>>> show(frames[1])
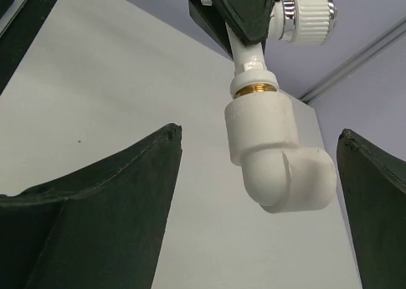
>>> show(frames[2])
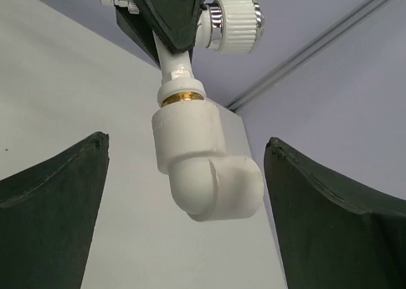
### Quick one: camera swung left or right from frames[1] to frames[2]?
Right

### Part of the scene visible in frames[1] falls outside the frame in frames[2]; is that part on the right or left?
Left

